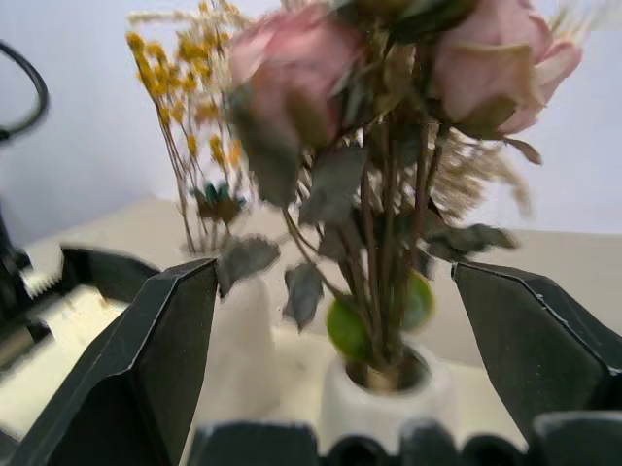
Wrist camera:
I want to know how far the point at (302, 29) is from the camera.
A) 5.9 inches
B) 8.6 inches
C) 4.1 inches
C

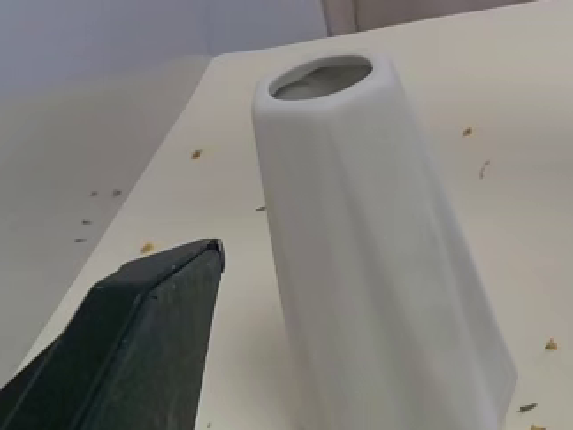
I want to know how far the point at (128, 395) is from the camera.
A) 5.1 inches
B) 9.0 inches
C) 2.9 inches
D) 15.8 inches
C

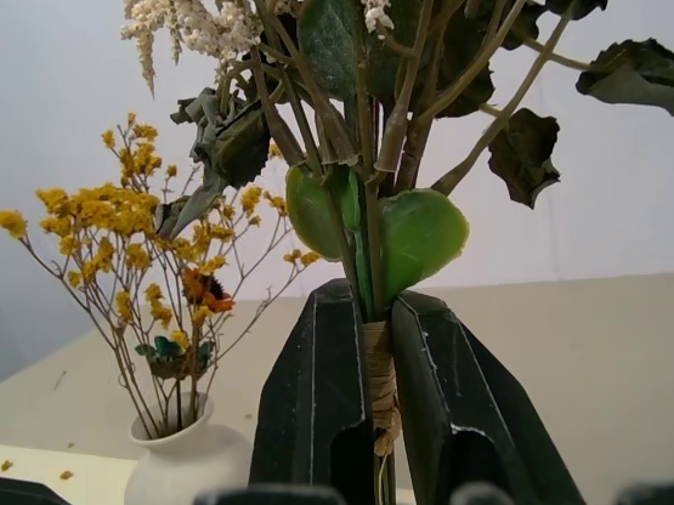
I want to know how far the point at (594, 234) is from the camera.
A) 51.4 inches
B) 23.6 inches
B

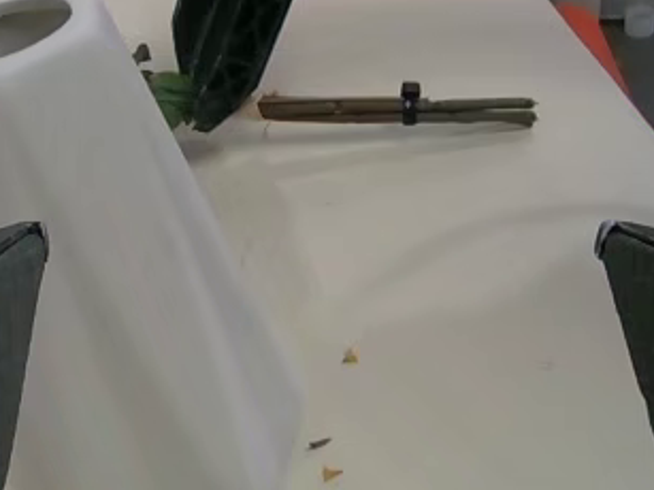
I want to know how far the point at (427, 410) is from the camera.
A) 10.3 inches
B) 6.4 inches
A

